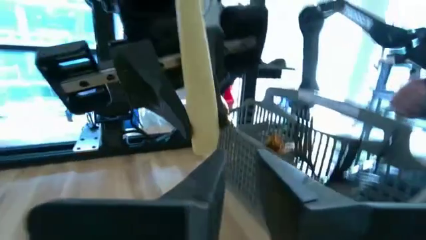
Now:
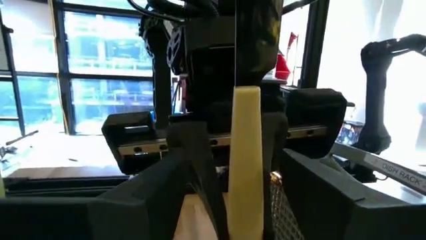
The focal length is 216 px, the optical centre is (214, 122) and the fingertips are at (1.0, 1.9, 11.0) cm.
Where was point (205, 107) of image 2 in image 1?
[145, 30]
